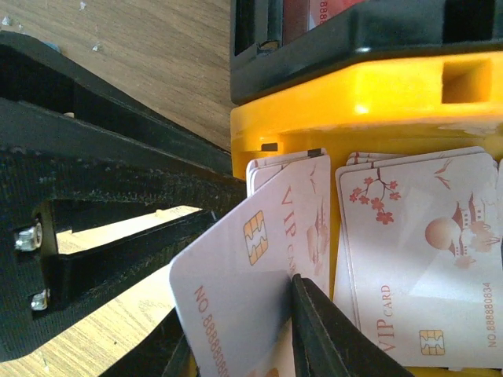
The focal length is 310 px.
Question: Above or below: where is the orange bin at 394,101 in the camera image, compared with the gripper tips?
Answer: above

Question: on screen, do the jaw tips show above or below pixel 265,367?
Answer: above

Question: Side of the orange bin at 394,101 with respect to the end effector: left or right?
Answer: right

